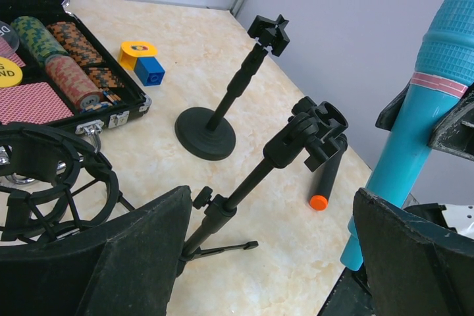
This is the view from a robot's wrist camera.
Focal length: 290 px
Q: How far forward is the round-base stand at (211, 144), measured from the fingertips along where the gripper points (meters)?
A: 0.244 meters
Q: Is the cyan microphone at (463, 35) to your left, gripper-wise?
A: No
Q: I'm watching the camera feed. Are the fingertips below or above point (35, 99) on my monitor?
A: Below
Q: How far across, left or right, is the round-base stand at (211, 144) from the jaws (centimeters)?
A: 9.7 centimeters to the left
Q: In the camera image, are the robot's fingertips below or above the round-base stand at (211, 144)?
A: Below
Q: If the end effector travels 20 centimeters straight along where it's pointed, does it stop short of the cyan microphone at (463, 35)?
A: No
